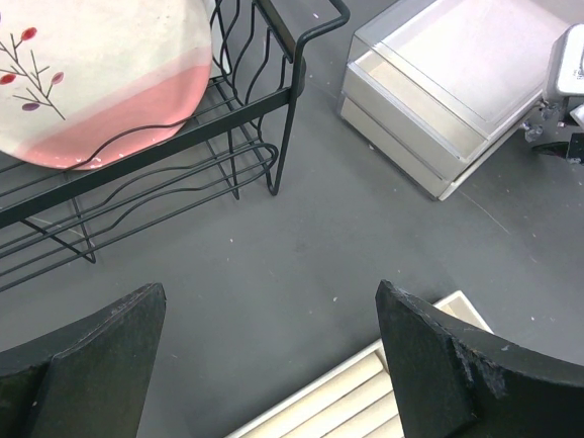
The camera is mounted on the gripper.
Since the beige ridged tray at (335, 433) won't move, the plate at (49, 79) must go to the right in the image to meet it.
In image terms, the vertical direction the plate at (49, 79) must move to reach the beige ridged tray at (335, 433) is down.
